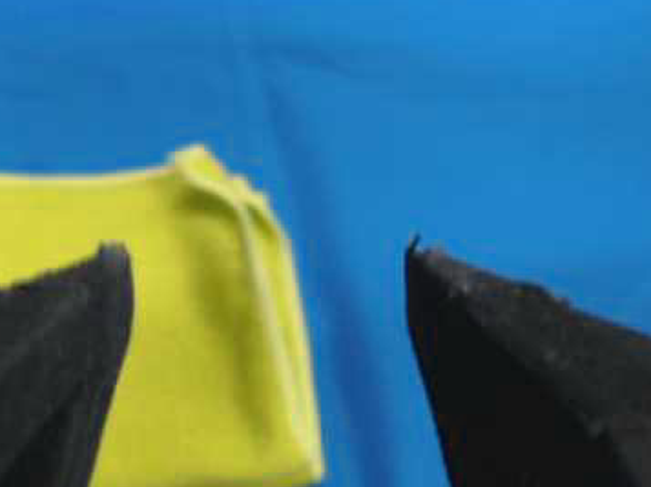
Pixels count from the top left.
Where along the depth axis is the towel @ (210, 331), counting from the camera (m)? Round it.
0.43 metres or so.

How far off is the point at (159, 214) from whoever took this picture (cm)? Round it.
The point at (159, 214) sits about 47 centimetres away.

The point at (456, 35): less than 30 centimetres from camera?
no

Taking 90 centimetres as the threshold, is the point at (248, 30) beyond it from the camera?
no

